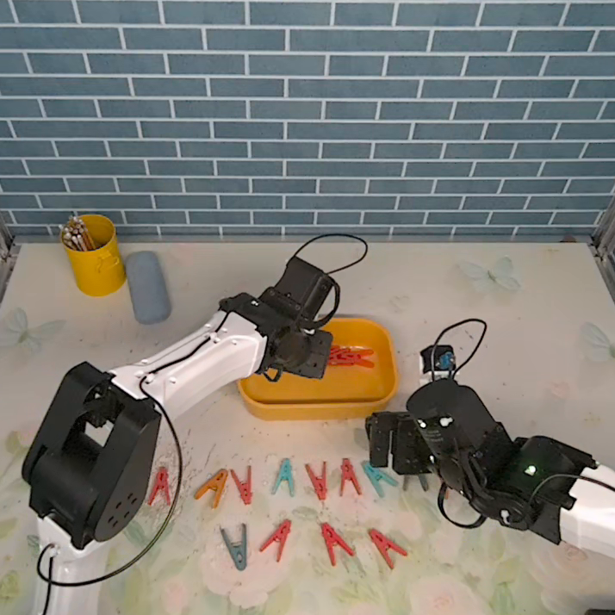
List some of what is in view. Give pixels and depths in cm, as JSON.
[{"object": "grey-blue clothespin", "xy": [238, 550], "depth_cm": 84.9}, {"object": "pink-red clothespin upright", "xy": [347, 473], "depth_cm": 91.7}, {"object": "red clothespin box", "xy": [281, 532], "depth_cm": 86.6}, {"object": "red clothespin box edge", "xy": [383, 545], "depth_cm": 85.9}, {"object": "blue-grey fabric case", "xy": [146, 285], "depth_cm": 112.9}, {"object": "pens in cup", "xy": [75, 236], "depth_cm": 99.7}]
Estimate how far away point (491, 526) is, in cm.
88.4
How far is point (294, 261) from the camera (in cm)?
76.4
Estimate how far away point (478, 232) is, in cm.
126.3
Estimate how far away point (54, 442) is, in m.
0.538
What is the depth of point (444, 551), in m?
0.865
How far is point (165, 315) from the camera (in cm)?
110.2
